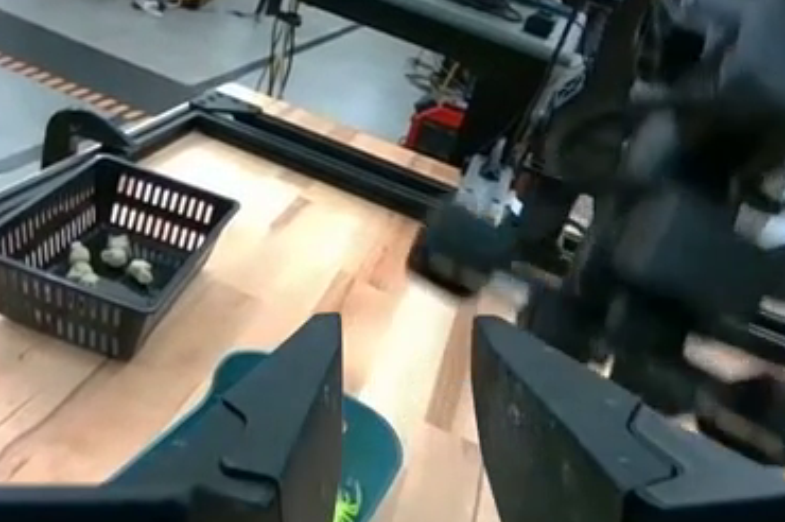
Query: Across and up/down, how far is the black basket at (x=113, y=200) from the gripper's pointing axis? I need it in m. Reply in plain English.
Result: The sideways and vertical offset from the gripper's axis to the black basket at (x=113, y=200) is 0.186 metres to the left and 0.102 metres down.
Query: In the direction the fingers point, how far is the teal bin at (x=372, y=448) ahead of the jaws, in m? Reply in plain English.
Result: The axial distance from the jaws to the teal bin at (x=372, y=448) is 0.183 metres.
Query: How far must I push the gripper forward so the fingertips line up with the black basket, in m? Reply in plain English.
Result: The remaining forward travel before the fingers are even with the black basket is 0.389 metres.
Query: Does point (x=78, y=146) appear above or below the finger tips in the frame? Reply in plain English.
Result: In the frame, point (x=78, y=146) is above the finger tips.
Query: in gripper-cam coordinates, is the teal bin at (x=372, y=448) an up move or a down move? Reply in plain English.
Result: The gripper, to aim squarely at the teal bin at (x=372, y=448), must move in the image down.
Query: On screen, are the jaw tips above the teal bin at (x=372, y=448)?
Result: Yes.
